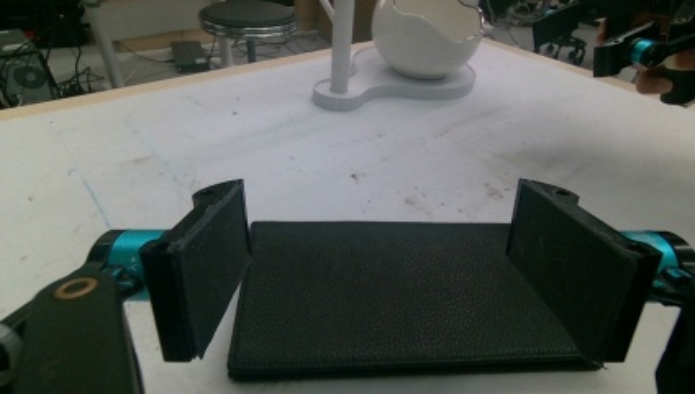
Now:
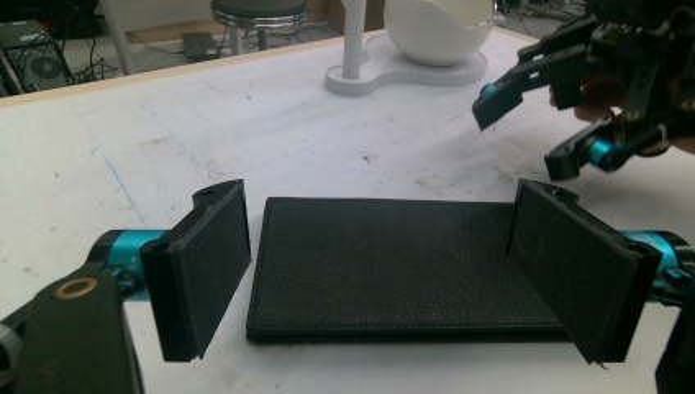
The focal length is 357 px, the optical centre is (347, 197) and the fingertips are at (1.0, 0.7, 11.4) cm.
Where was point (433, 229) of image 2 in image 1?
[423, 253]
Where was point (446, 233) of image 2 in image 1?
[436, 258]
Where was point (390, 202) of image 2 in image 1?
[379, 224]
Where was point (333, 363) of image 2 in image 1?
out of view
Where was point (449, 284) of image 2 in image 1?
[440, 313]
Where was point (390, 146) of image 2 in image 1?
[379, 164]
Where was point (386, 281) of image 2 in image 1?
[374, 311]
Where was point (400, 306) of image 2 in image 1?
[389, 338]
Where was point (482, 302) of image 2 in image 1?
[474, 332]
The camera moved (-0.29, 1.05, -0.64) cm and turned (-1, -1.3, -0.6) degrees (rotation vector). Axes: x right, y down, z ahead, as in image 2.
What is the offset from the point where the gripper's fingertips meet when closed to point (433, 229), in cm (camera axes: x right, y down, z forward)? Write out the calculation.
Same point in image 1: (423, 253)
Lens distortion: small
With the camera's turn undone = (423, 253) rotated by (1, 1.3, 0.6) degrees = (431, 248)
Parallax in y = 248 - 229 = 19 px
Pixels from centre = 248 - 197 = 51 px
Depth = (focal length * move down - pixels from centre * move ahead) / parallax = (357 * 1.05 - 51 * (-0.64)) / 19 = (374.85 - (-32.64)) / 19 = 407.49 / 19 = 21.4 cm
Right of the camera = (x - centre x) * depth / focal length = (433 - 347) * 21.4 / 357 = 5.2 cm
Down from the camera = (y - centre y) * depth / focal length = (229 - 197) * 21.4 / 357 = 1.9 cm
Offset = (right, down, depth) - fingertips = (5.2, 1.9, 21.4) - (1.0, 0.7, 11.4) = (4.2, 1.2, 10.0) cm
Between the fingers? no
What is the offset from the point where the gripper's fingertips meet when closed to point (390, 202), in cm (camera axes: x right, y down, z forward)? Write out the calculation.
Same point in image 1: (379, 224)
Lens distortion: small
With the camera's turn undone = (379, 224) rotated by (1, 1.3, 0.6) degrees = (387, 218)
Parallax in y = 218 - 202 = 16 px
Pixels from centre = 218 - 197 = 21 px
Depth = (focal length * move down - pixels from centre * move ahead) / parallax = (357 * 1.05 - 21 * (-0.64)) / 16 = (374.85 - (-13.44)) / 16 = 388.29 / 16 = 24.3 cm
Right of the camera = (x - centre x) * depth / focal length = (390 - 347) * 24.3 / 357 = 2.9 cm
Down from the camera = (y - centre y) * depth / focal length = (202 - 197) * 24.3 / 357 = 0.3 cm
Offset = (right, down, depth) - fingertips = (2.9, 0.3, 24.3) - (1.0, 0.7, 11.4) = (1.9, -0.4, 12.9) cm
Between the fingers? no
